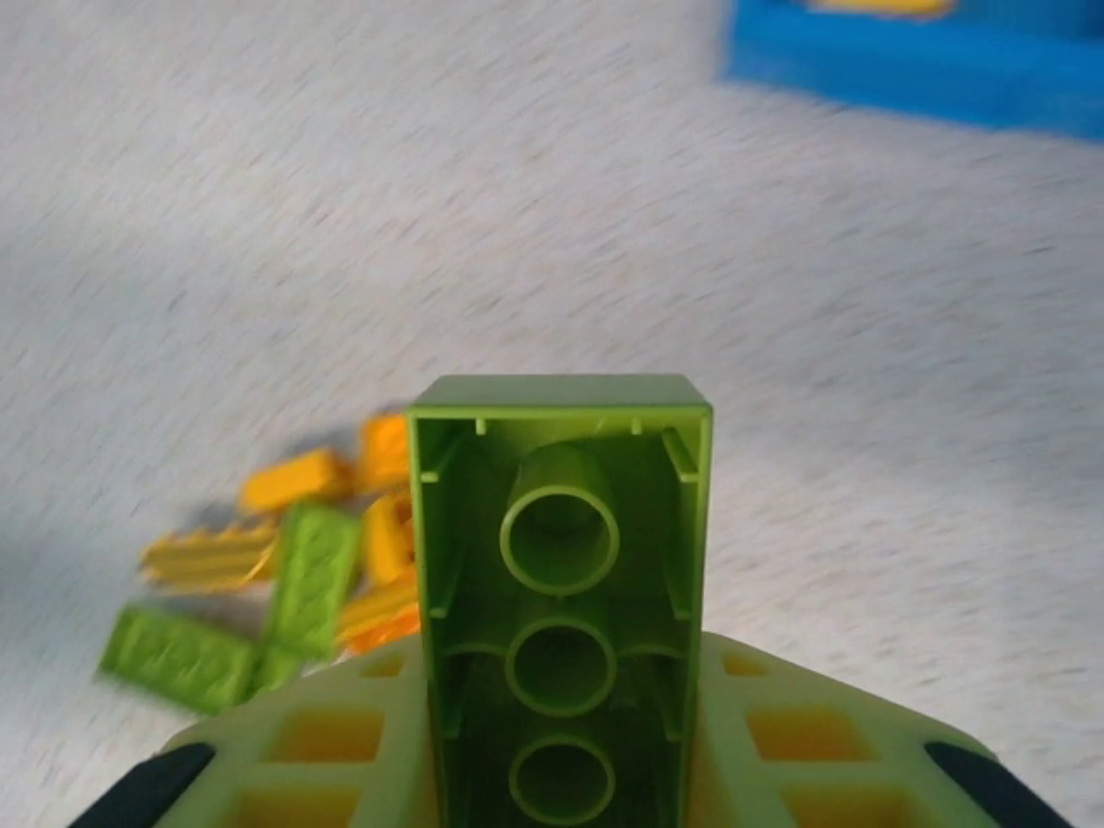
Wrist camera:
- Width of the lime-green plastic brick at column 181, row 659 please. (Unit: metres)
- 0.032 m
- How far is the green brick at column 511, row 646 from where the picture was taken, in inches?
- 2.9 in
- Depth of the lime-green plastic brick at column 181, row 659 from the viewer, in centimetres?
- 27.7 cm
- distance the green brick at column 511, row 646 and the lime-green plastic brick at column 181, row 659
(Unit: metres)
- 0.263 m
